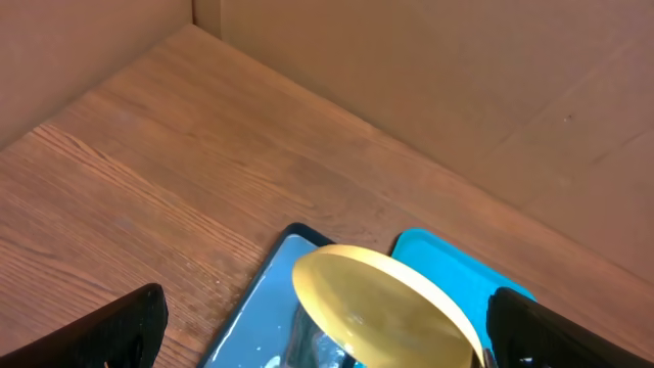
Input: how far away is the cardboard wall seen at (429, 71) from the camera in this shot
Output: About 24.1 inches
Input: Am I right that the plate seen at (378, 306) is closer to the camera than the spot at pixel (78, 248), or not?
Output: Yes
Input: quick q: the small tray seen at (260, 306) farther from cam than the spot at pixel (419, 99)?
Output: No
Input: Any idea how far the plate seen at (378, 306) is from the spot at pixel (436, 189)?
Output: About 18.1 inches
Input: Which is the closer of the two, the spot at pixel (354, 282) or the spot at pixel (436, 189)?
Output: The spot at pixel (354, 282)
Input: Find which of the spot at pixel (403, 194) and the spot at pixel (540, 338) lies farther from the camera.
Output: The spot at pixel (403, 194)
